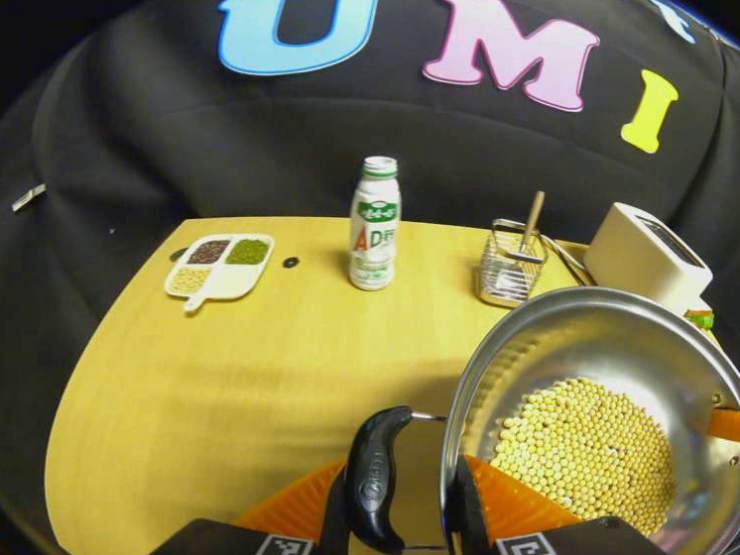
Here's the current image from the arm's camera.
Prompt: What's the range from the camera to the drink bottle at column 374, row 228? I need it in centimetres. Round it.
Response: Around 38 cm

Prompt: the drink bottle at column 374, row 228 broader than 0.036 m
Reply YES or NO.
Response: YES

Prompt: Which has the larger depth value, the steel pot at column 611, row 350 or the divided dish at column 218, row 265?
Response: The divided dish

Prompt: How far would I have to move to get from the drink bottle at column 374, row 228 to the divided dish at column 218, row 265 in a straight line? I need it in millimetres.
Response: Around 261 mm

